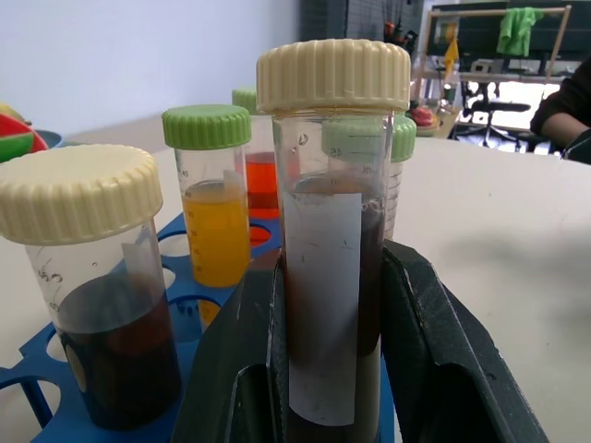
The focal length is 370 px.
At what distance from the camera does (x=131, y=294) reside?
92mm

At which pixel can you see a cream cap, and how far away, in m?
(333,77), 0.067 m

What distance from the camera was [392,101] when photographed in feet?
0.234

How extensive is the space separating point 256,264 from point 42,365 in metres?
0.092

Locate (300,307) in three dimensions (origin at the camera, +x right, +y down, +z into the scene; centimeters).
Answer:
(0.1, 1.9, 8.0)

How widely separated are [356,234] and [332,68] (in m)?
0.032

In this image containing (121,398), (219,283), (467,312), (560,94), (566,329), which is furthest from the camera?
(560,94)

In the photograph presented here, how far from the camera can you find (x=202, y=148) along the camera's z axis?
0.139 metres

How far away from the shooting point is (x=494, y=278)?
25.0 cm

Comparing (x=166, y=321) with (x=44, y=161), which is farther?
(x=166, y=321)

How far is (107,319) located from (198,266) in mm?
75

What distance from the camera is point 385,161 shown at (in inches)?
2.97

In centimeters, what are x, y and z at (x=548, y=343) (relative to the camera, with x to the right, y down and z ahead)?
(13.8, 6.6, 19.7)

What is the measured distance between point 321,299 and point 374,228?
19 millimetres

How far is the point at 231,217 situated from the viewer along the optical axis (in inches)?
6.27

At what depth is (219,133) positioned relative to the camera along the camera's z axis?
139mm

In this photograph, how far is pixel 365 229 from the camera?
7.5cm

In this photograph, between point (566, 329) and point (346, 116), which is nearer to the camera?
point (346, 116)
